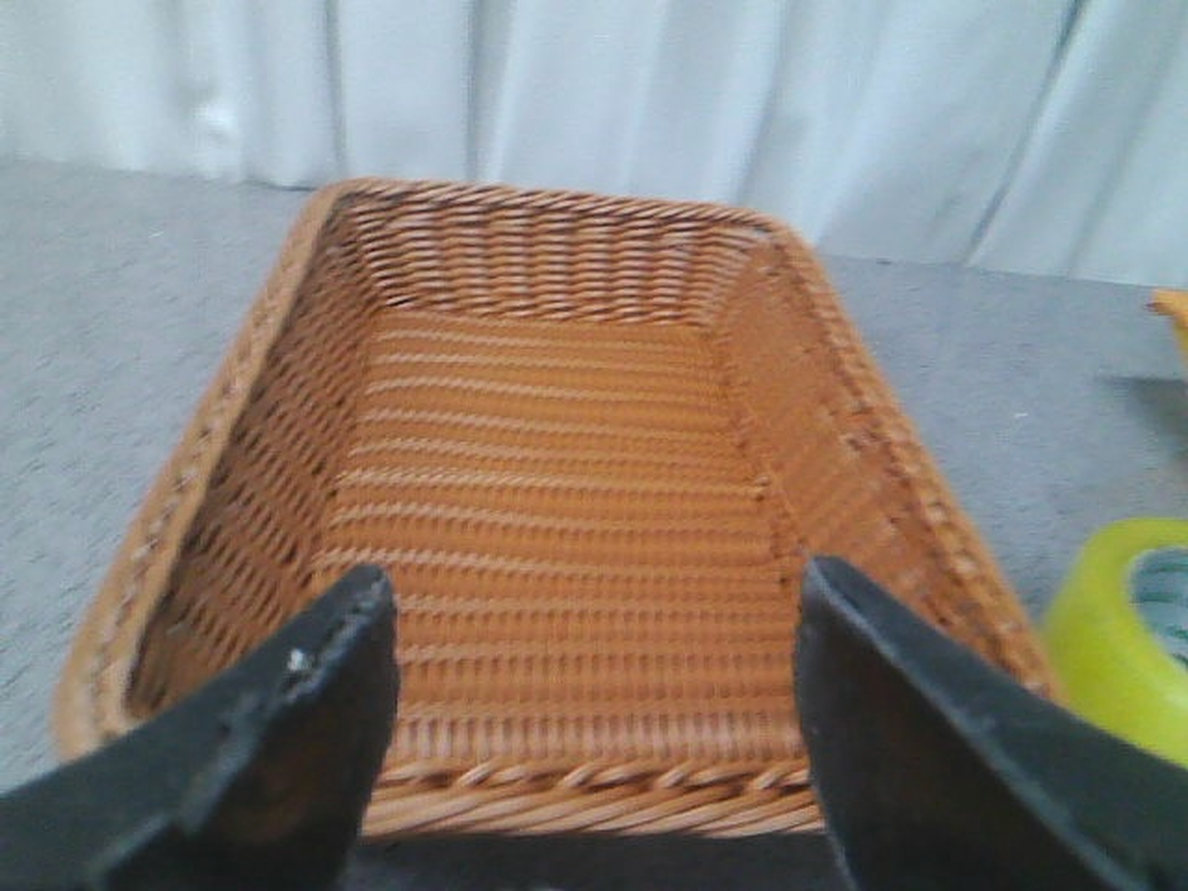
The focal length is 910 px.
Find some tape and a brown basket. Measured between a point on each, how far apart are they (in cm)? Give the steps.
Tape: at (1116, 626), depth ~ 30.2 cm
Brown basket: at (591, 416), depth ~ 40.7 cm
Difference in the image plane ~ 18.5 cm
Depth difference = 40.7 - 30.2 = 10.5 cm
Total distance = sqrt(difference in the image plane**2 + depth difference**2) = sqrt(18.5**2 + 10.5**2) = 21.3 cm
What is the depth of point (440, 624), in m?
0.299
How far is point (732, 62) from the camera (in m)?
0.561
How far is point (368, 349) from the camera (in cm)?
42.6
